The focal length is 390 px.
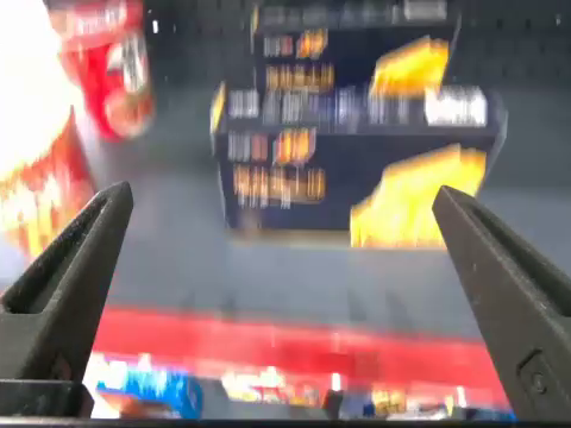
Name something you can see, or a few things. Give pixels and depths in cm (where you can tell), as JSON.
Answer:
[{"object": "dark blue box", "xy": [347, 167], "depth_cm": 22.3}, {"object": "red cup", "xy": [110, 71]}]

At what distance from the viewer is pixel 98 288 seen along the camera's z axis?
0.313 feet

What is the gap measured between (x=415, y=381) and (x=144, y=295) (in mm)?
179

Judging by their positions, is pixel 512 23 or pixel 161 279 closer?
pixel 161 279

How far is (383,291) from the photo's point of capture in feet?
0.838

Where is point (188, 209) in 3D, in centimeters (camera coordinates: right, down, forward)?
(-7.5, -0.3, 29.2)

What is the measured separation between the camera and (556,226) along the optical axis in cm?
30.5

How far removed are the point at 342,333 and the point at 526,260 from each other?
15.6 centimetres

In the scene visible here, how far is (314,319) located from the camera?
0.799 feet

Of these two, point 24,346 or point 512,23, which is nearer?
point 24,346

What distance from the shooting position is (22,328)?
69 millimetres

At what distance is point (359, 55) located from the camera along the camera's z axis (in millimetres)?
299

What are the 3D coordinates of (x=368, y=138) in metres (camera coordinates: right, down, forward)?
(0.043, -0.040, 0.209)

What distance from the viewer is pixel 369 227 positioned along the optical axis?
10.24 inches

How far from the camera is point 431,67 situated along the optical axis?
309 millimetres

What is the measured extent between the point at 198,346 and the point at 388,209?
0.148m

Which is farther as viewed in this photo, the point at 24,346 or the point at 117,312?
the point at 117,312

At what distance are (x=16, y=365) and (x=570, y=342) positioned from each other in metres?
0.100
